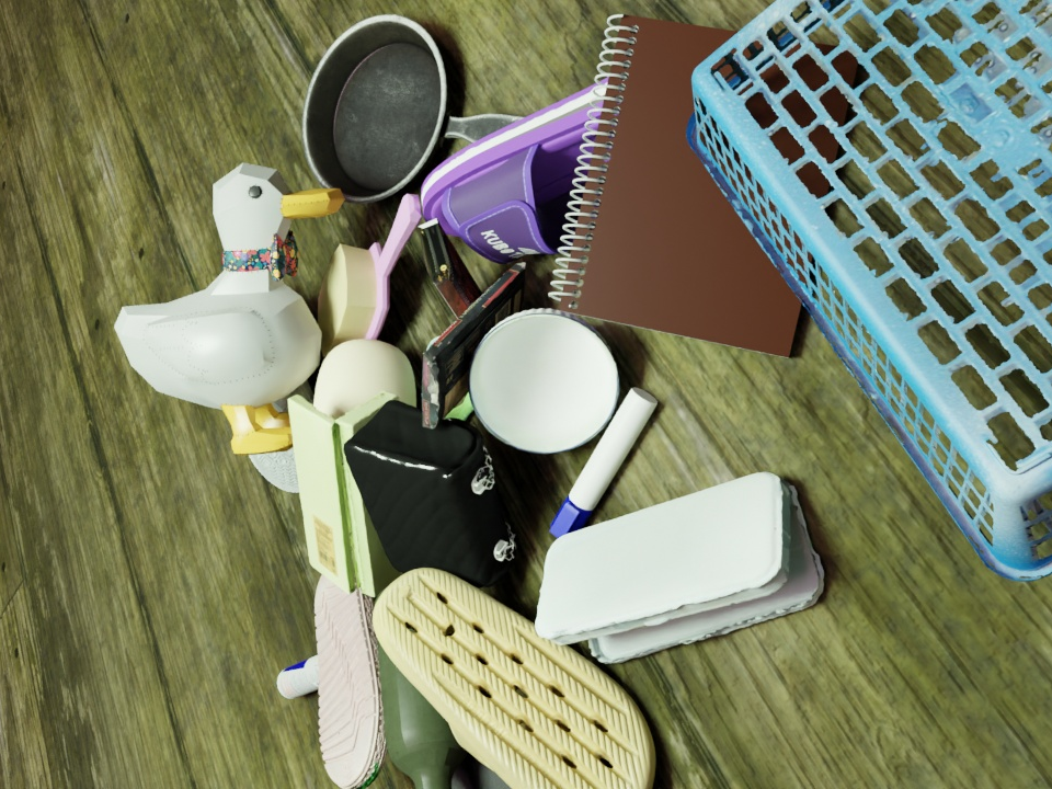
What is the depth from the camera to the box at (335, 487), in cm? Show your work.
Edge pixels: (372, 398), (372, 598)
Real size across the line of sight ≈ 18.0 cm
Size in the image = 598 - 398 = 200 px
Focal length ≈ 1010 px
Depth = focal length × real size / size in the image = 1010 × 18.0 / 200 = 90.9 cm
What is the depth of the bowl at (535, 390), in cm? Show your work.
Edge pixels: (469, 381), (619, 381)
Real size across the line of sight ≈ 12.0 cm
Size in the image = 619 - 469 = 150 px
Depth = focal length × real size / size in the image = 1010 × 12.0 / 150 = 80.8 cm
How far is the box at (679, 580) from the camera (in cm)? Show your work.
Edge pixels: (534, 625), (809, 538)
Real size across the line of sight ≈ 20.4 cm
Size in the image = √((809 - 534)² + (625 - 538)²) = 288 px
Depth = focal length × real size / size in the image = 1010 × 20.4 / 288 = 71.5 cm
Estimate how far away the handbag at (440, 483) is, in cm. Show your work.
Edge pixels: (398, 401), (470, 583)
Real size across the line of sight ≈ 16.5 cm
Size in the image = √((470 - 398)² + (583 - 401)²) = 196 px
Depth = focal length × real size / size in the image = 1010 × 16.5 / 196 = 85.0 cm
